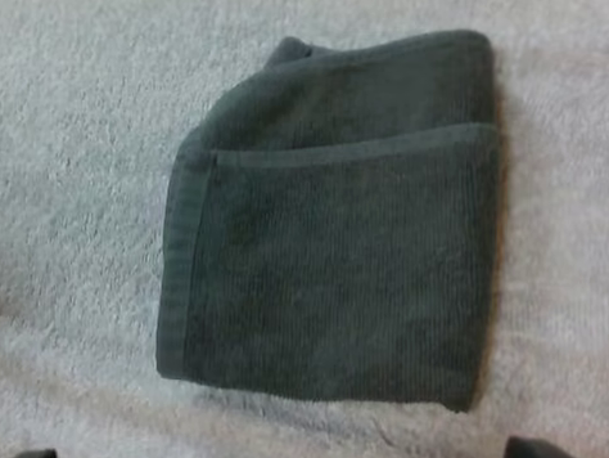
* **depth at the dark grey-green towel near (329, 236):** 0.37 meters
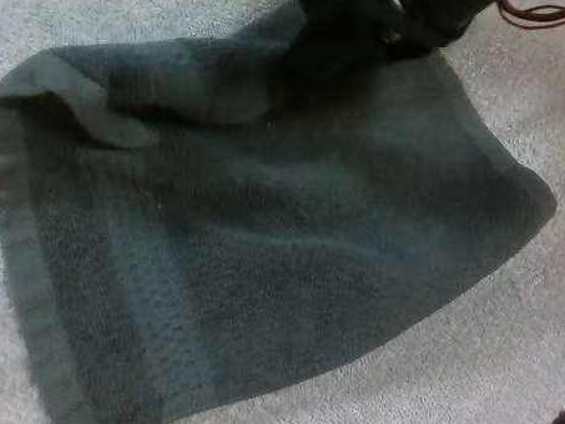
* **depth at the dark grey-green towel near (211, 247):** 0.37 meters
